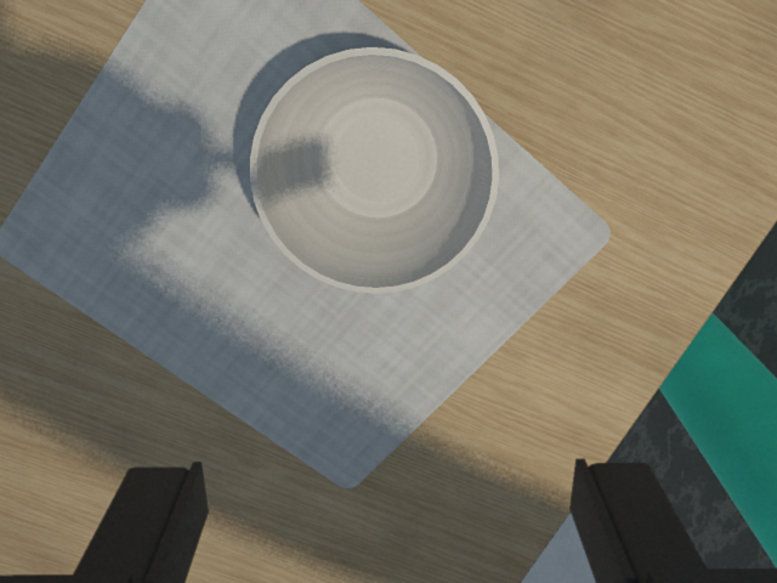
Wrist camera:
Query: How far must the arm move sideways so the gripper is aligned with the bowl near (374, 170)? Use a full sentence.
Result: Taken left-right from the claw, the bowl is located 0.6 cm left.
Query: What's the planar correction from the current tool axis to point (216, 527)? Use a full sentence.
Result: The lateral and vertical move bringing the gripper in line with point (216, 527) is 11.3 cm left and 24.0 cm down.
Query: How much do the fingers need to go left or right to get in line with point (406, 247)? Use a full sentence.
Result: Lining my fingers up with point (406, 247) takes a sideways move of 1.1 cm right.
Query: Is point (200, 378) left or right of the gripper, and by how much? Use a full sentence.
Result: The lateral shift required before the jaws line up with point (200, 378) is 11.1 cm left.
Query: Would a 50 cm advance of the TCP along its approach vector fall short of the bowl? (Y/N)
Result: N
